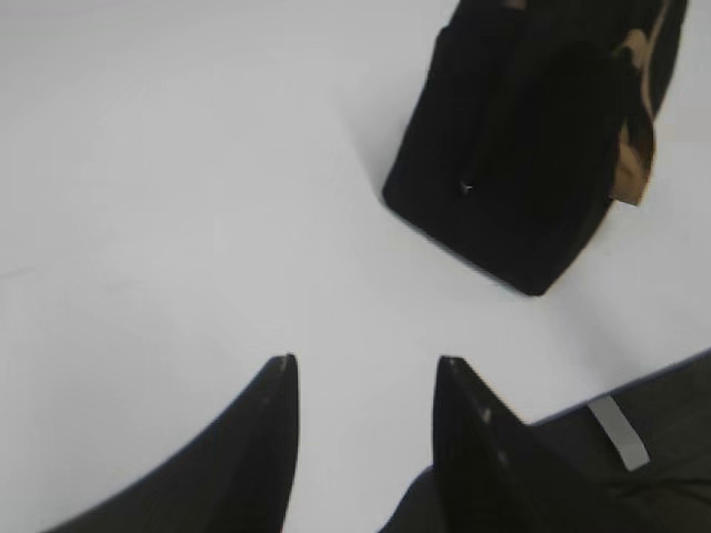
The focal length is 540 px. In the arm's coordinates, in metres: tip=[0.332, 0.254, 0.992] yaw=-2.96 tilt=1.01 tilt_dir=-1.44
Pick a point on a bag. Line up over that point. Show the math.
Bag: pixel (522, 156)
Where the gripper would land: below the picture
Gap right in the picture ≈ 0.113 m
Gap up in the picture ≈ 0.218 m
Picture right, in the arm's axes = (cos(yaw), sin(yaw)) = (cos(-2.96), sin(-2.96)) = (-0.984, -0.181)
Picture up, in the arm's axes = (-sin(yaw), cos(yaw)) = (0.181, -0.984)
Move = gap right × picture right + gap up × picture up = 0.113 × (-0.984, -0.181) + 0.218 × (0.181, -0.984) = (-0.072, -0.235) m
Target = tip + move = (0.332, 0.254) + (-0.072, -0.235) = (0.260, 0.019) m
Distance to move = √((-0.072)² + (-0.235)²) = 0.246 m
Already lined up (within 0.02 m)? 0.246 ≥ 0.02, so no
